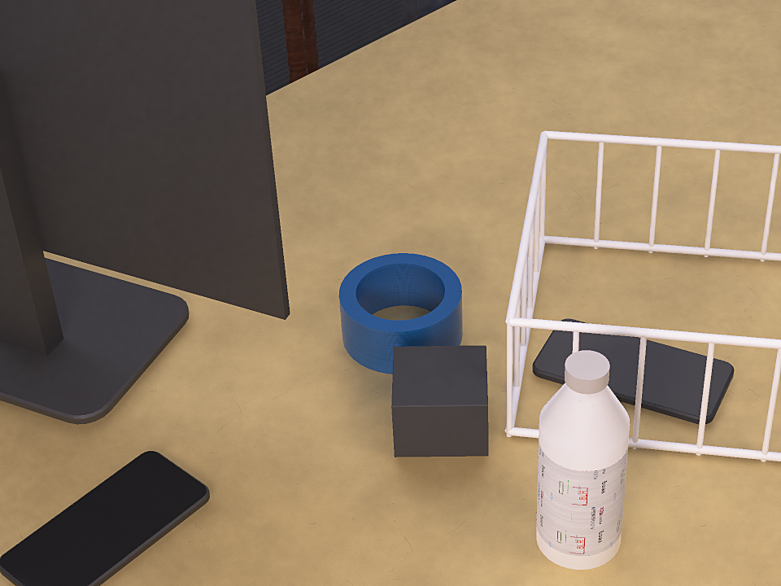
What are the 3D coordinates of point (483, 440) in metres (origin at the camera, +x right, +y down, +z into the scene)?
(0.073, 0.116, 1.211)

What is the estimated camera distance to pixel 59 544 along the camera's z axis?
116.1cm

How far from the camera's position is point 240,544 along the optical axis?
116.3 centimetres

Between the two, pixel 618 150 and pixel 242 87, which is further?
pixel 618 150

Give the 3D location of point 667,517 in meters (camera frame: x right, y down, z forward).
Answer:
(0.209, 0.169, 1.166)

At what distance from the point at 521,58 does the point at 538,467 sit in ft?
2.284

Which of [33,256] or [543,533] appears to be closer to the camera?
[543,533]

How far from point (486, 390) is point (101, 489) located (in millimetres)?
310

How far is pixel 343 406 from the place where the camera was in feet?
4.180

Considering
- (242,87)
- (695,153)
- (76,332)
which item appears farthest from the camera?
(695,153)

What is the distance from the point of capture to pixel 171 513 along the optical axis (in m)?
1.180

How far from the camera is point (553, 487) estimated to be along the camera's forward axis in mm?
1089

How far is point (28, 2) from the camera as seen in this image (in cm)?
111.2

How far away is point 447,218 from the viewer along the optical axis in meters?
1.466

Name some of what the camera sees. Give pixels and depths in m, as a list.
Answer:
- phone (662, 373): 1.277 m
- bottle (582, 466): 1.062 m

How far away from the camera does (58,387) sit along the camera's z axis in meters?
1.293

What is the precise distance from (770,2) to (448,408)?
31.59 inches

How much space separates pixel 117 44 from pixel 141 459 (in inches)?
13.15
